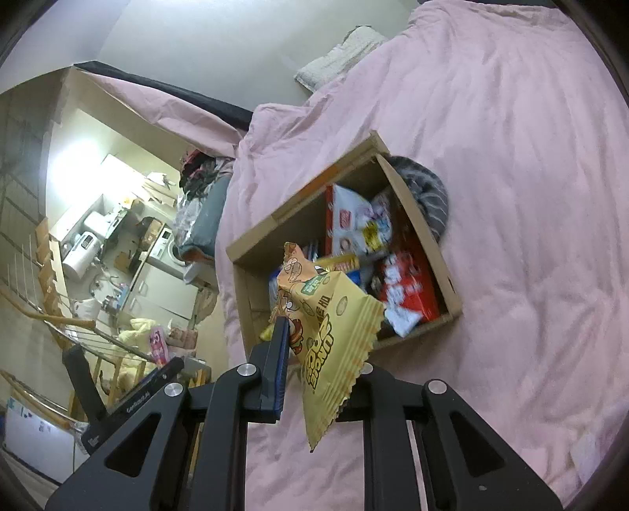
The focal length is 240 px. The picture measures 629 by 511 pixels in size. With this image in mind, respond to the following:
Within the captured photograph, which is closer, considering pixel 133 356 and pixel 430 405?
pixel 430 405

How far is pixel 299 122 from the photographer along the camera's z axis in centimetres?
89.9

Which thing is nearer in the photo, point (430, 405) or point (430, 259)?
point (430, 405)

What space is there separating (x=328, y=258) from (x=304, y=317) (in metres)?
0.165

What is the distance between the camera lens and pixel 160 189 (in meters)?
2.711

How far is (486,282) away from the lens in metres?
0.212

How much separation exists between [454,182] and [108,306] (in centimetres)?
306.8

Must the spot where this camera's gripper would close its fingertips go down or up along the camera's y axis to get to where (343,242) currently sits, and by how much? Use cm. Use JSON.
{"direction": "up", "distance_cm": 5.8}

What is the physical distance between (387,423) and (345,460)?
0.262 metres

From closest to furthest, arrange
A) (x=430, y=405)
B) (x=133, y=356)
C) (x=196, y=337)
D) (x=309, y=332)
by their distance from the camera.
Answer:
(x=430, y=405)
(x=309, y=332)
(x=133, y=356)
(x=196, y=337)

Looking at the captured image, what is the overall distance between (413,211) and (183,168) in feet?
4.040

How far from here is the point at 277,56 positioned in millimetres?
1130

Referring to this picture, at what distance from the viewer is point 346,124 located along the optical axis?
681mm

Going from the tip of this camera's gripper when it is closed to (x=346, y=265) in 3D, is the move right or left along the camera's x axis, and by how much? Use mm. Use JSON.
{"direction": "right", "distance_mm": 42}

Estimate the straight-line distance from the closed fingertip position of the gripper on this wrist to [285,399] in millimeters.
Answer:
284

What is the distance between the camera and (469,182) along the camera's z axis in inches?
10.67

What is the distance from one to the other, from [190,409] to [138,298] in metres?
2.733

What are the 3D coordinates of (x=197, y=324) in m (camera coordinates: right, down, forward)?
(-1.152, 0.678, 2.378)

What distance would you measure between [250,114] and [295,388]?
52.98 inches

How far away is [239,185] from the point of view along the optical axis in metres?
0.779

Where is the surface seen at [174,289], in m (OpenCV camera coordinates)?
(-1.527, 0.323, 2.550)

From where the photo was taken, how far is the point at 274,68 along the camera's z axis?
119.6 centimetres

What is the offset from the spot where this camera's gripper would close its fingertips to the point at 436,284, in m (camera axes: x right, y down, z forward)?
(0.137, -0.013, 0.099)

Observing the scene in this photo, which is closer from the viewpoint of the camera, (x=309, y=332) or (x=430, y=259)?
(x=309, y=332)

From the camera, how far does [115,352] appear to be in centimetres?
149.5

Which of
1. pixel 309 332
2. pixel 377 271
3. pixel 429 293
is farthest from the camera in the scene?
pixel 377 271

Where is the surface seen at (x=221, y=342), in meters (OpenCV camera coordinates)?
(-0.655, 0.644, 1.767)
